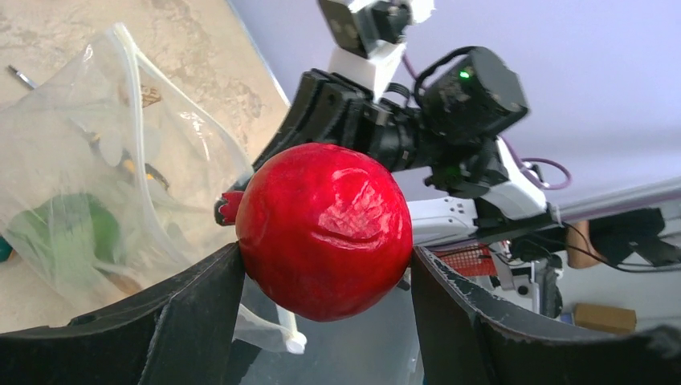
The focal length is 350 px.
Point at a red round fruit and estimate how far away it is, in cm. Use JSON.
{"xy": [324, 220], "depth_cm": 11.5}
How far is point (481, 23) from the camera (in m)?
0.616
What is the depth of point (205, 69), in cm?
59.9
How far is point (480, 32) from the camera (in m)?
0.621
